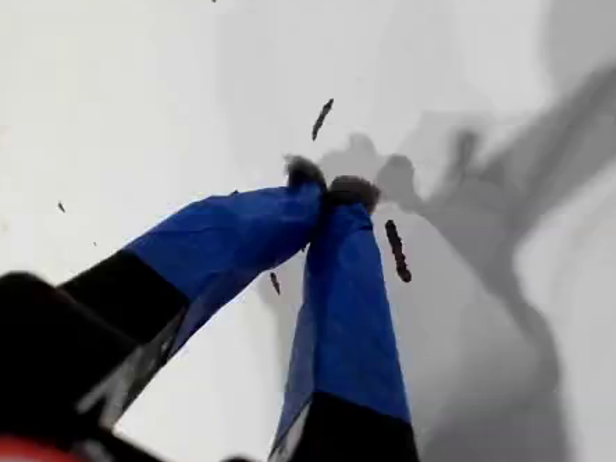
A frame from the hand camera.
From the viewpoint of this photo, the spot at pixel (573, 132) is 5.7 in away.
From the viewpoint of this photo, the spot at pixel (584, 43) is 5.6 in away.
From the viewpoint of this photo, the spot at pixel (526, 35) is 5.8 in away.
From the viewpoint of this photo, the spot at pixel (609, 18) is 5.5 in away.
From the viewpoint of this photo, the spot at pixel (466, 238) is 6.4 in away.
